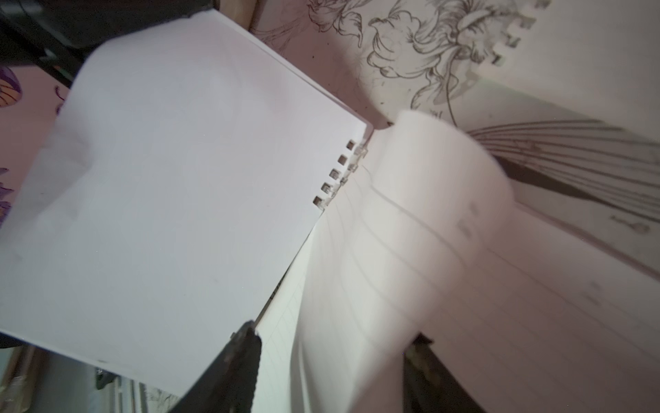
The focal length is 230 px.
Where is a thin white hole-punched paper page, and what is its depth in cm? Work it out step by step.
Position in the image: (161, 220)
Opposite edges: (70, 356), (260, 43)
Size in pixels = √((260 − 70)² + (356 − 43)²) = 366 px
Real size ≈ 21.2 cm
Distance from the camera = focal length × real size / size in pixels = 230 × 21.2 / 366 = 13.3 cm
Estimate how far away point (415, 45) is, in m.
0.15
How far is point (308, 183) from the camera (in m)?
0.15
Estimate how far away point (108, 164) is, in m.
0.13
